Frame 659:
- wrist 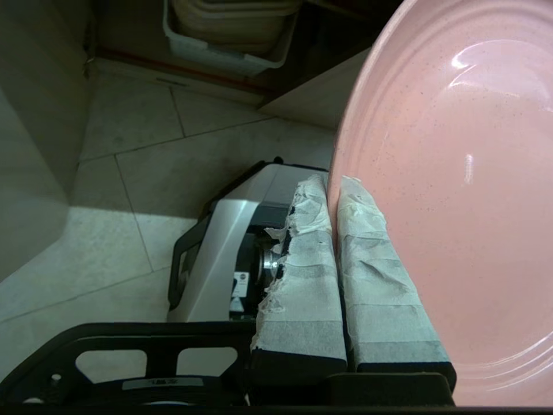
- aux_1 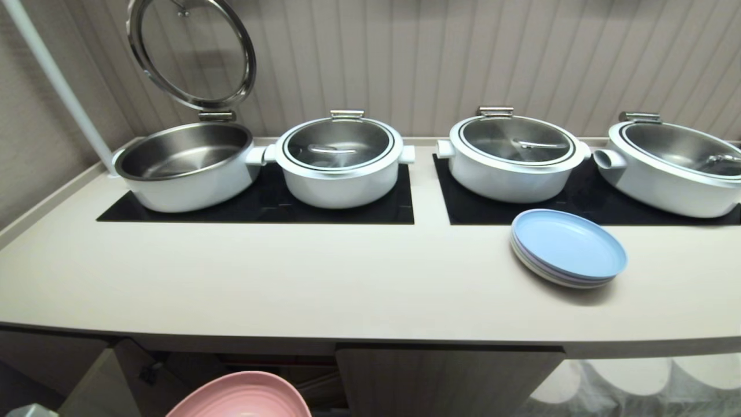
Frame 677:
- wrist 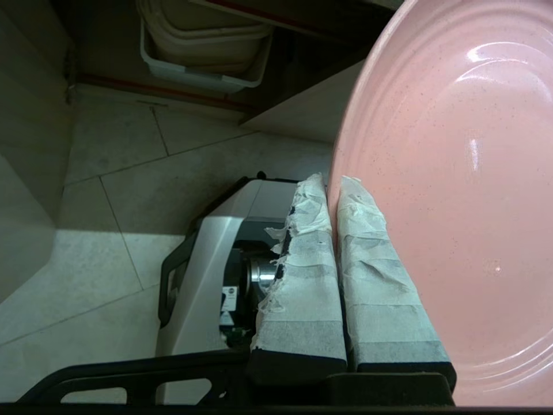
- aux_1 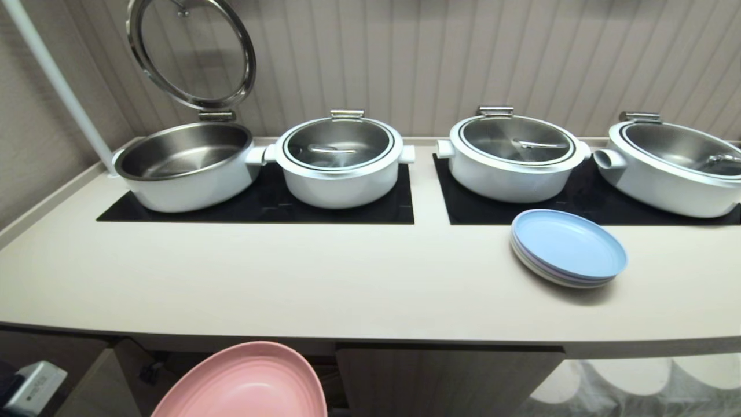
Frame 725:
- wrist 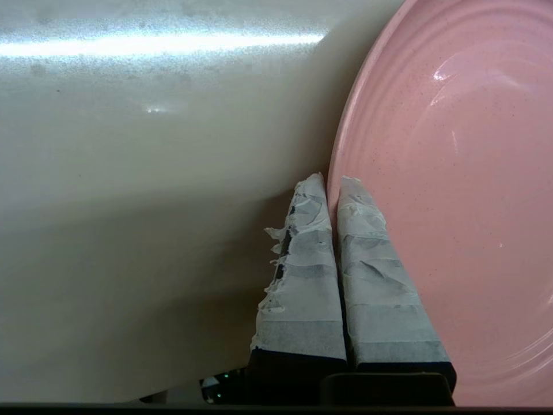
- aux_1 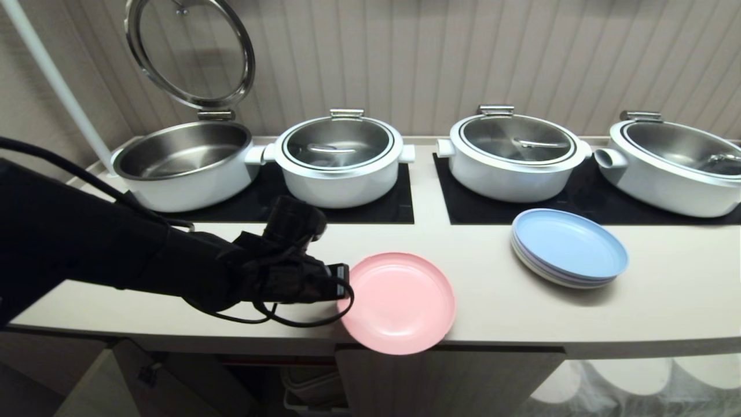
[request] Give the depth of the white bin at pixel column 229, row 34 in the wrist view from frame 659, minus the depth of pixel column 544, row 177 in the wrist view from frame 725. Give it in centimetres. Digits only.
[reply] 55.2
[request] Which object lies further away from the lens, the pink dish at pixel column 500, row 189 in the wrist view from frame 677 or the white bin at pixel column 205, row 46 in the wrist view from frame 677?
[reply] white bin
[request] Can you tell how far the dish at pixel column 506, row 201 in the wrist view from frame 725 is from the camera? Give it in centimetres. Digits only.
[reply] 17.0
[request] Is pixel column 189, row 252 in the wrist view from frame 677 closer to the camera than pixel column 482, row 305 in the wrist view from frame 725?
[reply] no
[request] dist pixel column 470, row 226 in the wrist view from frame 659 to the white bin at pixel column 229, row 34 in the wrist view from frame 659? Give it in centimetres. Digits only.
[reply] 68.0
